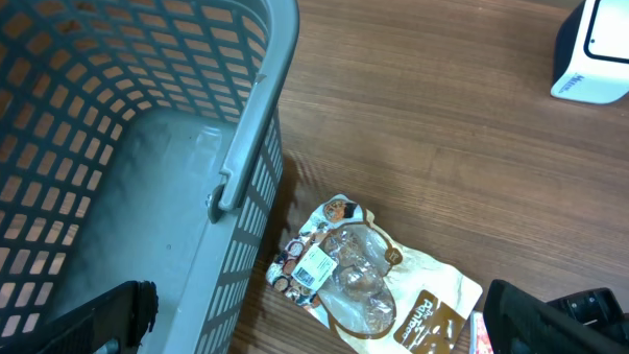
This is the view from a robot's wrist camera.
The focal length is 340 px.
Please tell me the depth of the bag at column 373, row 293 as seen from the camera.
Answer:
Maybe 16.0 in.
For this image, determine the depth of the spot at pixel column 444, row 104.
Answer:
The spot at pixel column 444, row 104 sits about 19.5 in away.
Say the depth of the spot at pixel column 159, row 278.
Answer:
It's about 17.1 in away.
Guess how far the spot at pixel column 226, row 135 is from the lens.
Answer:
Close to 18.7 in.
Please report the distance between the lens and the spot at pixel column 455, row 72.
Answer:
It's about 20.0 in away.
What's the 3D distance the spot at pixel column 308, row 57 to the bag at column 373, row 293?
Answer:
I get 14.2 in.
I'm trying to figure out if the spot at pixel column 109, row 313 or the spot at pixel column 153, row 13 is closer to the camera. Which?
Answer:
It's the spot at pixel column 109, row 313.
